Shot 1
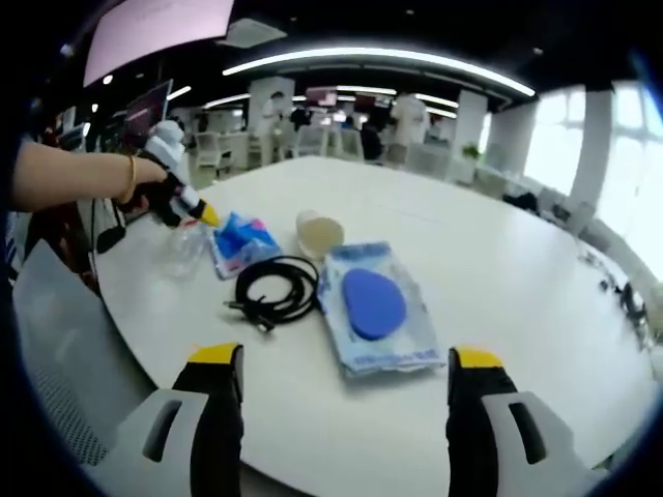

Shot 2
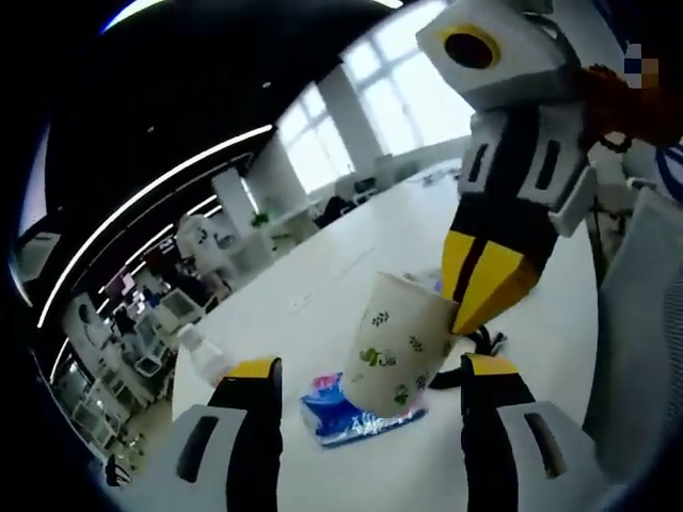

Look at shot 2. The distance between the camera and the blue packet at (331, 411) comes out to 225 mm.
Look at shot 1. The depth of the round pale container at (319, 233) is 323 mm.
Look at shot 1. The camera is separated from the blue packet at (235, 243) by 329 mm.
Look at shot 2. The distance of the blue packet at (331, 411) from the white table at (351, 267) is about 439 mm.
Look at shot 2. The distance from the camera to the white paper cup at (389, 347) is 107 mm.
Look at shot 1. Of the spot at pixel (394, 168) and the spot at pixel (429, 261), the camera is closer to the spot at pixel (429, 261).
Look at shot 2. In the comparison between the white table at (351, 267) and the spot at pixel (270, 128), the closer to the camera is the white table at (351, 267).
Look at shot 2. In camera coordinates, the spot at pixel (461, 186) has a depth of 115 mm.
